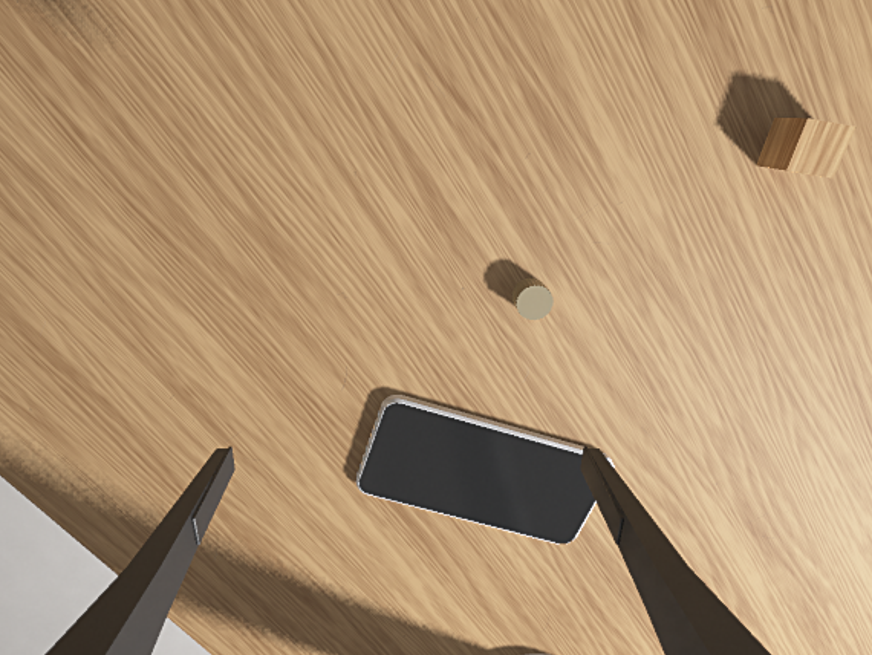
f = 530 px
Prompt: Move the end effector until it points at the block — how far in each direction, sideways and vertical (cm)? Digits only. Count right and down as positive.
Response: (18.8, -8.2)

Prompt: Say whether point column 537, row 309 is left of the gripper. (Y/N)
Response: N

Prompt: The cap is the target. How far do I shift sideways and vertically to align (cm)? Digits only. Count right and down as positive.
Response: (6.8, -0.1)

Prompt: Left or right of the claw is the phone?
Response: right

Prompt: What advance is still needed to bring the fingertips level with the phone (cm)? Digits only.
Response: 14.2

Prompt: Moving forward 20 centimeters along where it's aimed, does the hand stay short of the cap? (Y/N)
Response: N

Prompt: What's the image-vertical offset of the phone from the gripper's line in the wrist camera (cm)? Digits only. Use signs: + is down.
Response: 11.6

Prompt: Please give the three-axis offset from the jaws to point column 727, row 227. [cm] Digits only. Count right and down and forward as positive.
Response: (17.4, -3.8, 15.2)

